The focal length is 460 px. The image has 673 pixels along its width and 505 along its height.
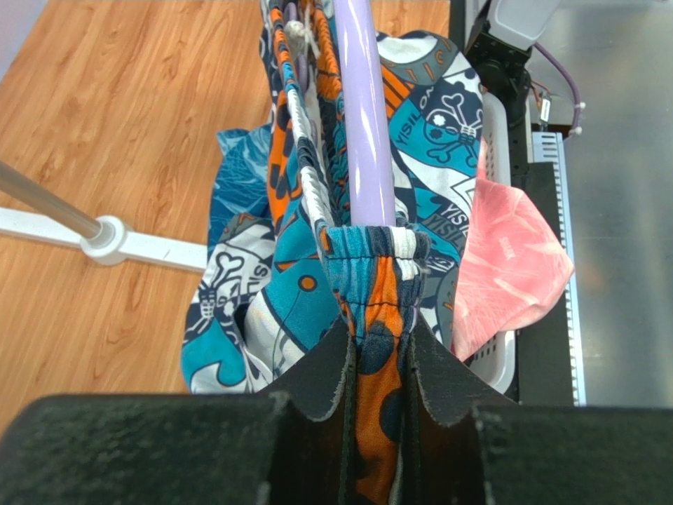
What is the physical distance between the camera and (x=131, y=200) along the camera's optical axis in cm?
64.3

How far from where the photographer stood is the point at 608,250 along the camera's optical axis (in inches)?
19.52

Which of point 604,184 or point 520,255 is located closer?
point 520,255

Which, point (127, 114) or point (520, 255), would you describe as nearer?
point (520, 255)

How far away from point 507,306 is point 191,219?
0.421 meters

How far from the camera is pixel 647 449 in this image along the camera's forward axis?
0.096 feet

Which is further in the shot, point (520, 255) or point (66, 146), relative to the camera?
point (66, 146)

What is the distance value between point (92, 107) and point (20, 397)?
42.4 cm

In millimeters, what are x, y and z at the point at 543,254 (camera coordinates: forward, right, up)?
(380, 181, -2)

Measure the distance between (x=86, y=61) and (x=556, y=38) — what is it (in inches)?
29.20

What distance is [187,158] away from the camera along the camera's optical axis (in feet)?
2.165

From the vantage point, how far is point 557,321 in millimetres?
472

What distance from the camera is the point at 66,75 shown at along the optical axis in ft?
2.534

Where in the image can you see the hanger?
(364, 127)

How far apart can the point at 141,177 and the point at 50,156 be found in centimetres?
15.1

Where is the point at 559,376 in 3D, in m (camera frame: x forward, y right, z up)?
(0.447, 0.232, -0.129)

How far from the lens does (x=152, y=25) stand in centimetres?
79.6

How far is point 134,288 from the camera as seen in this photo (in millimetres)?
584
